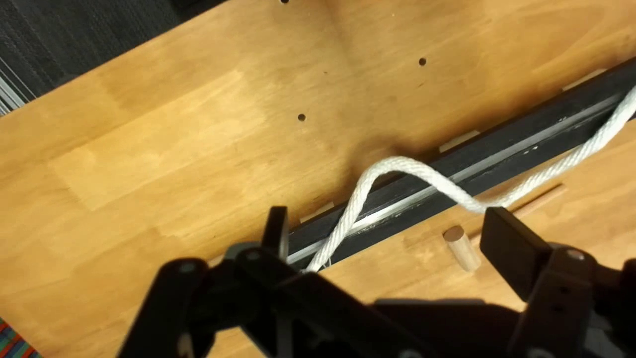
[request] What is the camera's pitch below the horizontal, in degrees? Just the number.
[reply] 68
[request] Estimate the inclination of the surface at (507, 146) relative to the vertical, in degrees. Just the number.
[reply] 88
